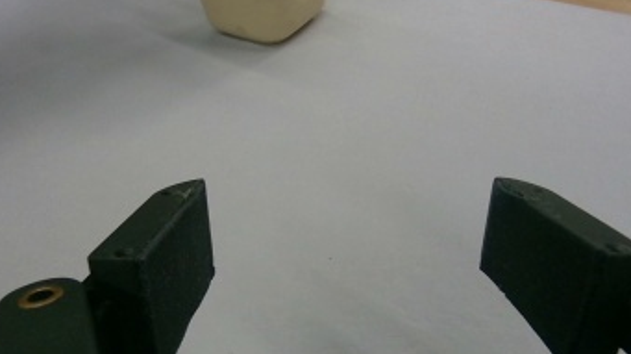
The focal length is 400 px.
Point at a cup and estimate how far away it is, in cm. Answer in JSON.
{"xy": [263, 13], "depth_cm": 29.2}
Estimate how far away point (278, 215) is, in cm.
20.7
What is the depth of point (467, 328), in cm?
15.9
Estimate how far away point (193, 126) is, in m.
0.260
